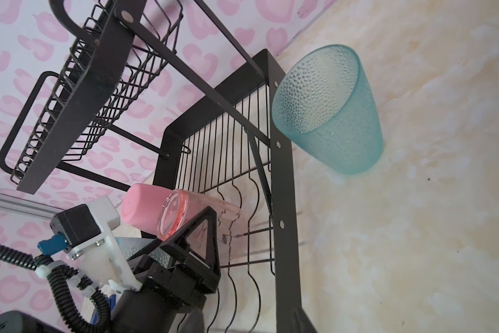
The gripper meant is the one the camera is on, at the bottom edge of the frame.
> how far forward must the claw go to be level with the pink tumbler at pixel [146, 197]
~24.2 centimeters.
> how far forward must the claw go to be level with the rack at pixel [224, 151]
~36.7 centimeters.
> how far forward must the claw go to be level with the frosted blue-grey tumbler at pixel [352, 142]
~13.3 centimeters.
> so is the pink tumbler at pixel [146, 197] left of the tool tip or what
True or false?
True.
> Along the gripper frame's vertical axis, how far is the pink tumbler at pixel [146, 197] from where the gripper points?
7.4 centimeters down.
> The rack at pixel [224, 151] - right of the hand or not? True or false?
False.
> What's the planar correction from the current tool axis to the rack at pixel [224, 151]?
3.4 centimeters left, 4.9 centimeters down.
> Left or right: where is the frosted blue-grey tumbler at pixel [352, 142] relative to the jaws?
Right.
